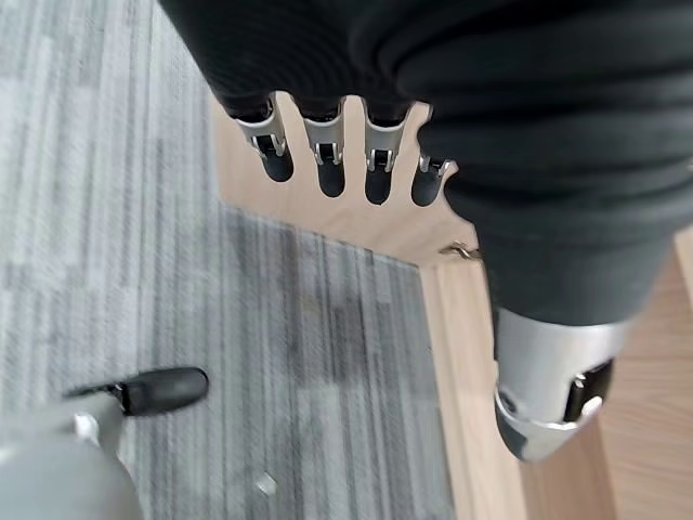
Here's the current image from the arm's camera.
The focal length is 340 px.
1. From the camera, how far is the spot at (210, 382)? I need it in centimeters.
52.4cm
2. what is the distance from camera to the spot at (265, 262) minus the distance to the spot at (146, 374)
I need it in centimeters.
9.7cm
3. Determine the additional camera distance of the spot at (113, 477) over the spot at (376, 86). I need it in centimeters.
15.8cm
4. I want to know how far the spot at (5, 300) is from the camera. I need it in centimeters.
46.0cm
